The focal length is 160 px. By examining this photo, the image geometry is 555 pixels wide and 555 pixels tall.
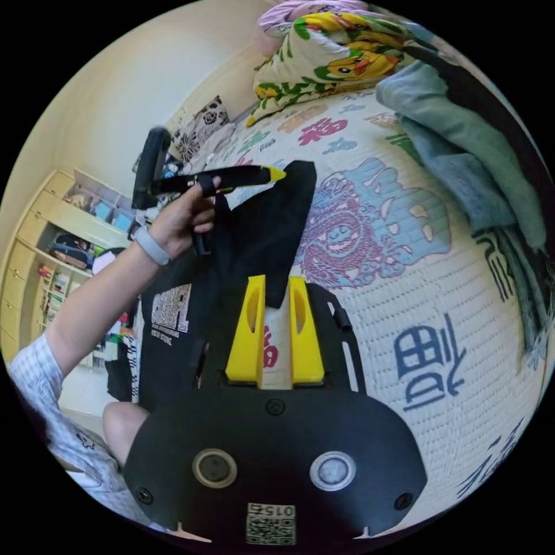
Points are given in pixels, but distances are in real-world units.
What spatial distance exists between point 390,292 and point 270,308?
0.451 feet

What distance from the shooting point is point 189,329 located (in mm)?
305

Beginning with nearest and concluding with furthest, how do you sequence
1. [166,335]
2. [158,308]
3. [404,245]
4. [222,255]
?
[404,245] → [222,255] → [166,335] → [158,308]

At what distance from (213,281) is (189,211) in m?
0.138

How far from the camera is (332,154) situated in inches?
9.17

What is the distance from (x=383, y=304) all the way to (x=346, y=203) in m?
0.134

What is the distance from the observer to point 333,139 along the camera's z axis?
9.71 inches

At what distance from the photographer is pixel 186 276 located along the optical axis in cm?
39.3

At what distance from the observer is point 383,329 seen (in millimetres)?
122

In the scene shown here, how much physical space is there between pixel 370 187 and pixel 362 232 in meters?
0.075

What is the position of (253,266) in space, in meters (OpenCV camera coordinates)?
(-0.033, -0.021, 0.236)

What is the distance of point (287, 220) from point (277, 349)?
0.171 m

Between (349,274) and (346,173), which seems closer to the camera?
(349,274)

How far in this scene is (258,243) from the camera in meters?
0.241

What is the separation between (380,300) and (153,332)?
0.657 m

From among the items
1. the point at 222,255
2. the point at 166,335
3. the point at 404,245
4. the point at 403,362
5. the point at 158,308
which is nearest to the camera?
the point at 403,362

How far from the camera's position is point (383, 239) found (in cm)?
14.7

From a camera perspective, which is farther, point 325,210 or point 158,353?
point 158,353

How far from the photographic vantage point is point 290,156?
0.308 m

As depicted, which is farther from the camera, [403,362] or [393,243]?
[393,243]

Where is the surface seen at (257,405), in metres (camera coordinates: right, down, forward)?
(-0.006, 0.041, 0.044)

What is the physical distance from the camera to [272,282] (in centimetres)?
20.7

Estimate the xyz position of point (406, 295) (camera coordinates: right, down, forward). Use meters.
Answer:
(0.119, 0.013, 0.119)
